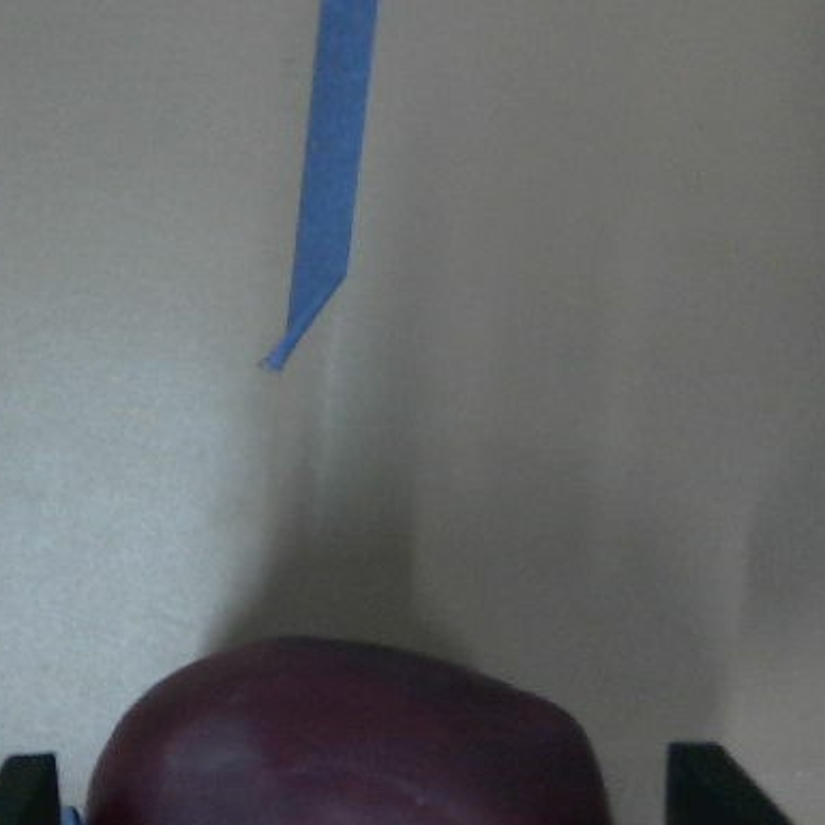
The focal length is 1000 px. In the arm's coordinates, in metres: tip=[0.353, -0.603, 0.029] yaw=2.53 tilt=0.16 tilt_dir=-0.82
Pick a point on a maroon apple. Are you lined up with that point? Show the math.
Maroon apple: pixel (294, 781)
Spot straight below the gripper: (356, 770)
Error right in the image: about -0.007 m
Error up in the image: about 0.008 m
Image right, in the arm's axes = (cos(yaw), sin(yaw)) = (cos(2.53), sin(2.53)) = (-0.819, 0.574)
Image up, in the arm's axes = (-sin(yaw), cos(yaw)) = (-0.574, -0.819)
Move = error right * image right + error up * image up = -0.007 * (-0.819, 0.574) + 0.008 * (-0.574, -0.819) = (0.001, -0.011) m
Goal = tip + move = (0.353, -0.603) + (0.001, -0.011) = (0.354, -0.614) m
Distance to move = sqrt(0.001^2 + (-0.011)^2) = 0.011 m
Lined up (within 0.02 m)? 0.011 < 0.02, so yes
